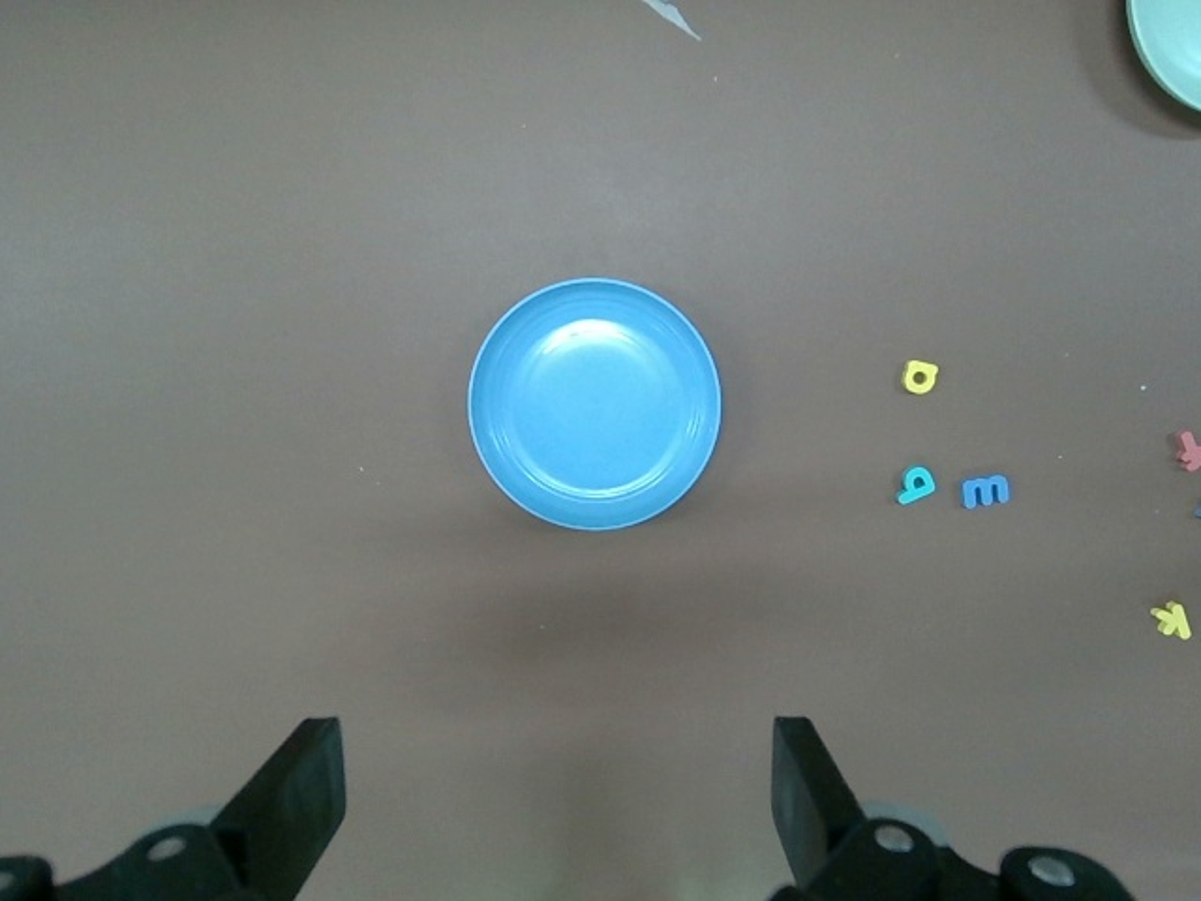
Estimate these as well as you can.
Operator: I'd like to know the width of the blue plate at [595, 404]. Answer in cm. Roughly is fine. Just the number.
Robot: 20
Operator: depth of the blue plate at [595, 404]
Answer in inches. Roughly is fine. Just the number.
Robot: 23
